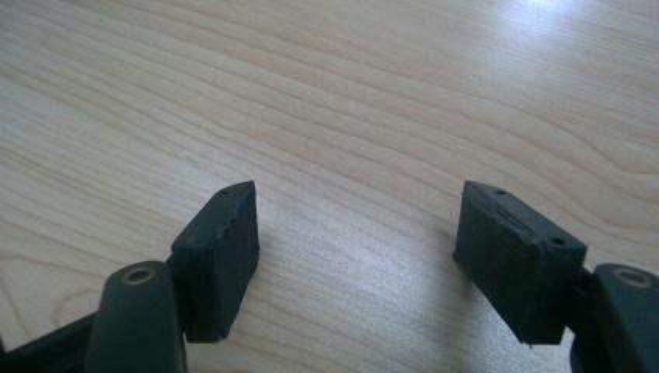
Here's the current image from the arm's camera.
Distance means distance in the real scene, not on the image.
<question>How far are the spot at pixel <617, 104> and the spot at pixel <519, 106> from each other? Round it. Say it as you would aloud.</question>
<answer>four centimetres</answer>
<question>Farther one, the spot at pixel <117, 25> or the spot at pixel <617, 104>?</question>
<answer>the spot at pixel <117, 25></answer>
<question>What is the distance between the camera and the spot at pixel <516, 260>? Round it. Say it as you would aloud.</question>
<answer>seven centimetres</answer>
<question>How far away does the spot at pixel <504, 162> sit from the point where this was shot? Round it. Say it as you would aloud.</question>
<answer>twelve centimetres</answer>
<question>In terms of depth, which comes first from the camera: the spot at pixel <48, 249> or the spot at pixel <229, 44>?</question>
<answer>the spot at pixel <48, 249></answer>
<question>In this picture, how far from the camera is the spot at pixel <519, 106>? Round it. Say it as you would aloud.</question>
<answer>fourteen centimetres</answer>
